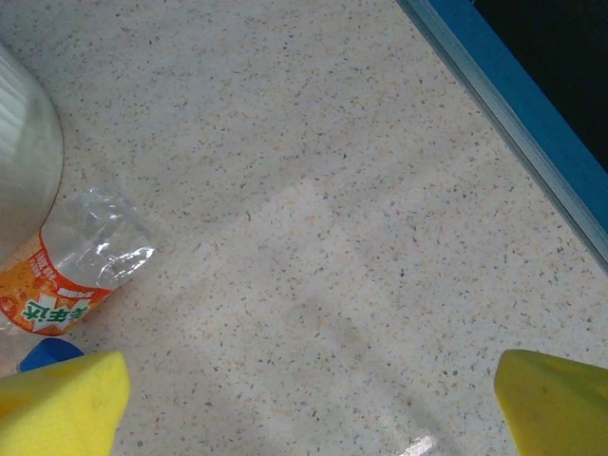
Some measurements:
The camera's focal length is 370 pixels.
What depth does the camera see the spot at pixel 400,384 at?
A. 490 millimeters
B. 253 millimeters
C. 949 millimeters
B.
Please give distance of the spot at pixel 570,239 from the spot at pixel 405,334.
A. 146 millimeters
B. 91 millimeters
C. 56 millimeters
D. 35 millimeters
A.
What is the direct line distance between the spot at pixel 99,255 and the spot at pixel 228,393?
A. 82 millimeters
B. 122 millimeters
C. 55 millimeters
B.
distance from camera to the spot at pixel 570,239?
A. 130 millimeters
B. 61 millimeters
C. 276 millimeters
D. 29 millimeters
C.
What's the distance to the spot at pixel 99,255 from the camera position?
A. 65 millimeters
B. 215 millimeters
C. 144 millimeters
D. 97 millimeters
B.
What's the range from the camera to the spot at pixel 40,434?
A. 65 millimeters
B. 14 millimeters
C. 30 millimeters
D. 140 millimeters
A.
